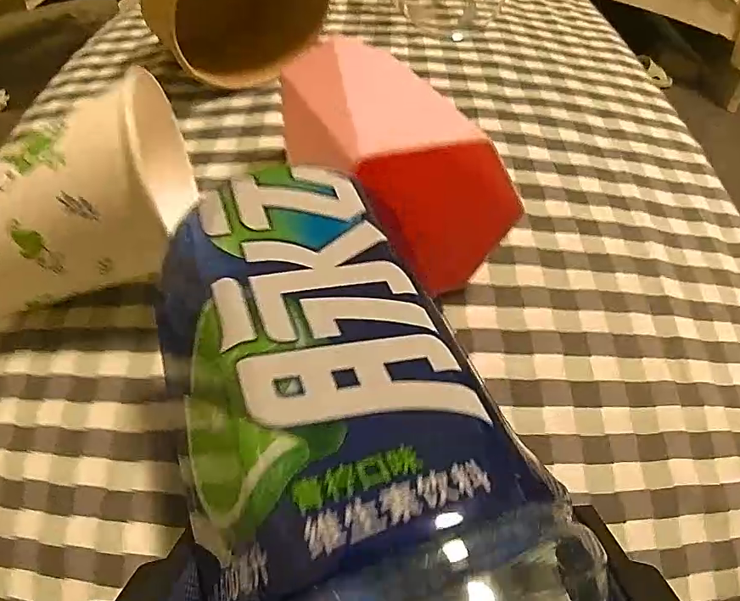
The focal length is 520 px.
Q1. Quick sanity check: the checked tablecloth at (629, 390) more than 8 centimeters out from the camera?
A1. Yes

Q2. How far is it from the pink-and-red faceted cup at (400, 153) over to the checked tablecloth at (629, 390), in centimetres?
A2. 10.5

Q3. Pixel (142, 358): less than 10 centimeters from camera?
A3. No

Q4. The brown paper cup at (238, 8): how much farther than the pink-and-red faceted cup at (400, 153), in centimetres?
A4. 14.4

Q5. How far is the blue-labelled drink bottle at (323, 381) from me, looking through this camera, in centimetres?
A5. 8.1

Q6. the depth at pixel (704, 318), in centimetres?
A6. 17.3

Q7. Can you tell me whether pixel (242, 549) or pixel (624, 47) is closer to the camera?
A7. pixel (242, 549)

